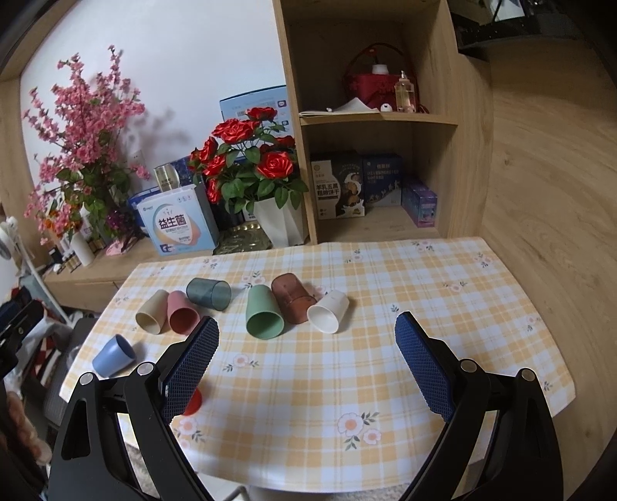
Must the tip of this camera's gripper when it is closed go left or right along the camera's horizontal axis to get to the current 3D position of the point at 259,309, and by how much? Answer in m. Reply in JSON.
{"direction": "left", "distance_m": 0.083}

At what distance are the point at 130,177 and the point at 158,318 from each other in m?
0.93

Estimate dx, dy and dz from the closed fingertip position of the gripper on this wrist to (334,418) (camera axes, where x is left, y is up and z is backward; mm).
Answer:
(-44, -211, -170)

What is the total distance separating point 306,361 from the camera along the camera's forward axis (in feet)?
1.30

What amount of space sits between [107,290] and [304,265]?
0.97m

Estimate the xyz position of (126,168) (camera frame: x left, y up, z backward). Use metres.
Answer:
(0.862, 0.422, -0.858)

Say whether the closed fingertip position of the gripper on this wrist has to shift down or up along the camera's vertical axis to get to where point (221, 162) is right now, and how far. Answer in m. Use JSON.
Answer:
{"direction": "up", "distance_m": 0.255}

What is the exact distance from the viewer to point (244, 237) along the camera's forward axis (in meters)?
0.86

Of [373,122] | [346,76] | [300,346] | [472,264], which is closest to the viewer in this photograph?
[300,346]

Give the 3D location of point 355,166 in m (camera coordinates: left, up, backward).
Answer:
(-0.173, 0.303, -0.756)

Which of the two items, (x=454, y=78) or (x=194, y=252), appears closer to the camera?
(x=454, y=78)

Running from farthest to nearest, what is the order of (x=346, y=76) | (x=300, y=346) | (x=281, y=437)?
(x=346, y=76), (x=300, y=346), (x=281, y=437)

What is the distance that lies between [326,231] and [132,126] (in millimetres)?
1054

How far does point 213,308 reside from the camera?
20.19 inches

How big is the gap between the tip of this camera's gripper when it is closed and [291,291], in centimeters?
33.0

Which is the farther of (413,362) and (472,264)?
(472,264)

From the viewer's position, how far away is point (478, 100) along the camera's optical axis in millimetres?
394

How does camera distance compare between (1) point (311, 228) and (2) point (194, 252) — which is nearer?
(1) point (311, 228)

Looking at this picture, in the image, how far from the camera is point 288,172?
20.31 inches

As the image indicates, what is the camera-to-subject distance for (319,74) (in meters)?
0.68

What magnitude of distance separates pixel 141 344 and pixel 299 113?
26.25 inches

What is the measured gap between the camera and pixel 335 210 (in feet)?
2.81

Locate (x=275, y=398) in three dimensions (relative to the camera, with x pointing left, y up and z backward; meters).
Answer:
(0.047, -0.233, -0.340)

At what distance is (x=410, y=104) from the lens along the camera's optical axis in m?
0.53

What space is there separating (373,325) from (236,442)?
330 millimetres

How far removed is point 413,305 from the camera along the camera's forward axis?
0.46m

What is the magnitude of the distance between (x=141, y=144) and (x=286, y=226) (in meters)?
0.88
